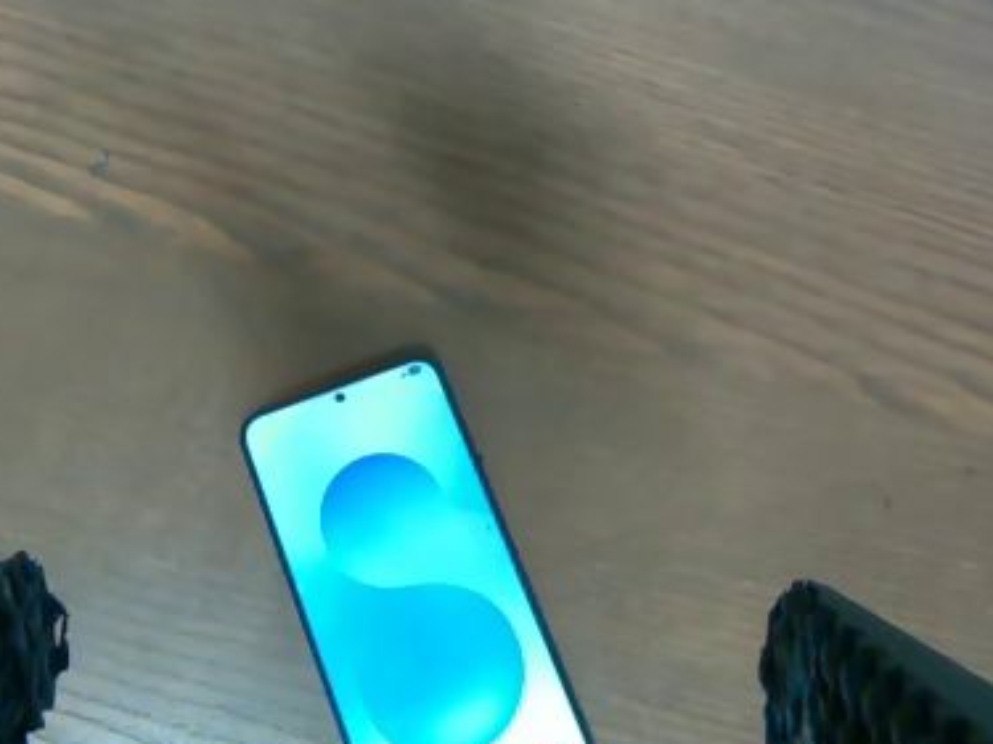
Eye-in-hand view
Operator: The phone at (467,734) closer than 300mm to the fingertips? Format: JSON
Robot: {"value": true}
